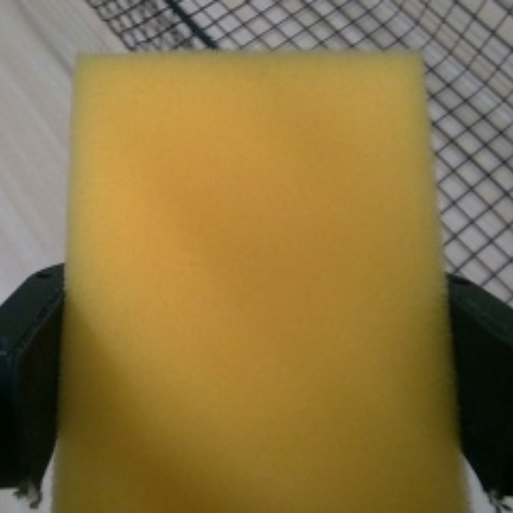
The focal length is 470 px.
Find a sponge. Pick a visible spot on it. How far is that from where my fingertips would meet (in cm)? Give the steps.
Where the fingertips would meet: at (234, 292), depth ≈ 11.2 cm
Sponge: at (249, 289), depth ≈ 8.2 cm
Forward = object depth - fingertip depth = 8.2 - 11.2 = -3.0 cm
Right of the fingertips ≈ 0.0 cm
Down from the fingertips ≈ -0.3 cm
Straight-line distance = √(forward² + right² + down²) = √((-3.0)² + 0.0² + (-0.3)²) = 3.0 cm
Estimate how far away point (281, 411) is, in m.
0.078
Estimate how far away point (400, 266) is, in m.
0.083
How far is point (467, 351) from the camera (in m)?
0.077
